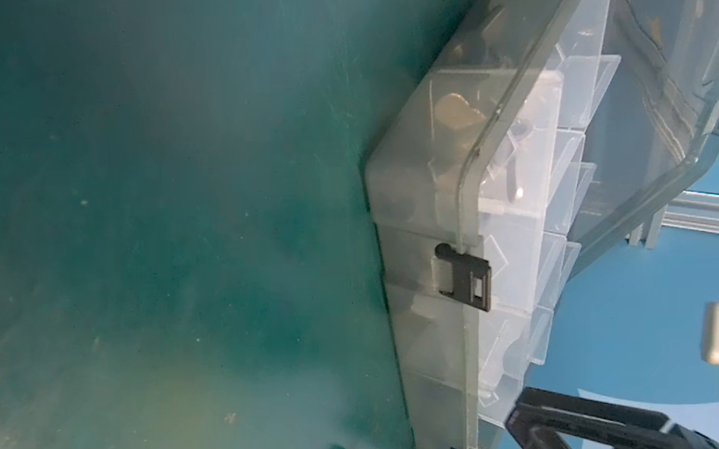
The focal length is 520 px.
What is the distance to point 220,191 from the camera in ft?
0.511

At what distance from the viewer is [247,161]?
0.164 metres

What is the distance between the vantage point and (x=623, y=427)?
0.332 m

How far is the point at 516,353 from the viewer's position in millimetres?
355

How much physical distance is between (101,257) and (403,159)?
133mm

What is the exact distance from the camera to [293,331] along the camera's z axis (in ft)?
0.692

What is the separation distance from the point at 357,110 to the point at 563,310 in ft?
2.135

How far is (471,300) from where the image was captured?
239 millimetres

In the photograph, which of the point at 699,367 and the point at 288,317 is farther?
the point at 699,367

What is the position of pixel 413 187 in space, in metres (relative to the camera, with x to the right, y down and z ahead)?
(0.019, -0.012, 0.220)

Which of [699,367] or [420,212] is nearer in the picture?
[420,212]

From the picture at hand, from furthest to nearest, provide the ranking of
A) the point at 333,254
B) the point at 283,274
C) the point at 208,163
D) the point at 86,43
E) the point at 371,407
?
the point at 371,407 > the point at 333,254 > the point at 283,274 > the point at 208,163 > the point at 86,43

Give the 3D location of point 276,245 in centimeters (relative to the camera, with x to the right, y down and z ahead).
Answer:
(-3.1, 0.8, 18.7)

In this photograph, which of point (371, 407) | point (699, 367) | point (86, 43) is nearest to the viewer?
point (86, 43)

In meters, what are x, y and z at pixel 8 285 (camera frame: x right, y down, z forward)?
(-0.077, 0.012, 0.100)

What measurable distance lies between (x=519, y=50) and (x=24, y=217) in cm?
20.7

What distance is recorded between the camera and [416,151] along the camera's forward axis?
0.740ft

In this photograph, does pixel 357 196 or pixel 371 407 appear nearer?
pixel 357 196

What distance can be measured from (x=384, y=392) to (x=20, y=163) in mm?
259

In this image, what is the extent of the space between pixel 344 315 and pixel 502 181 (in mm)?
95

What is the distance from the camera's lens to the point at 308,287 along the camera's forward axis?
21.4 centimetres

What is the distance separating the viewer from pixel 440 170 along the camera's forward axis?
215 millimetres

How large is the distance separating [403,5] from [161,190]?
0.136 m
